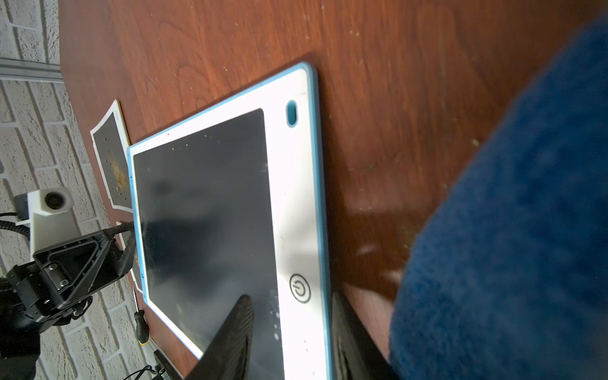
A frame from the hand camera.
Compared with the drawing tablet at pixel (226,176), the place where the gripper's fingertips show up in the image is lower.
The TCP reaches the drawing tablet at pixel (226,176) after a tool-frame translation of 4.6 centimetres left, 3.4 centimetres up and 6.1 centimetres forward.
